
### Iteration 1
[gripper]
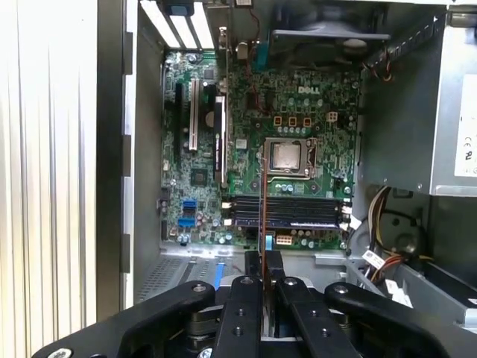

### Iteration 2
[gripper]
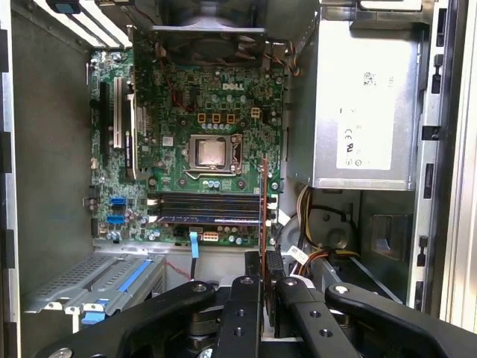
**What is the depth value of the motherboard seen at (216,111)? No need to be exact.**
About 37 cm.

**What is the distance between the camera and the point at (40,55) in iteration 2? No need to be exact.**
About 29 cm.

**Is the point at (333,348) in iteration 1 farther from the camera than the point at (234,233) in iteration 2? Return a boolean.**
False

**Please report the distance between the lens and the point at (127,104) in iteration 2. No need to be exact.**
About 36 cm.

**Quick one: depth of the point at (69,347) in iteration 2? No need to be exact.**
About 8 cm.

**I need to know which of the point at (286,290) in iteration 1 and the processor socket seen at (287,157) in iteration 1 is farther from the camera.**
The processor socket seen at (287,157) in iteration 1.

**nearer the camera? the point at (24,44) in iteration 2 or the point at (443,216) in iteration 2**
The point at (443,216) in iteration 2.

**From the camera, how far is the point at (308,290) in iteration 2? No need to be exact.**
About 12 cm.

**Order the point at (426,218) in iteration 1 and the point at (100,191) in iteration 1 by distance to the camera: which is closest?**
The point at (100,191) in iteration 1.

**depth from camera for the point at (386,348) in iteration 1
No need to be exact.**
About 10 cm.

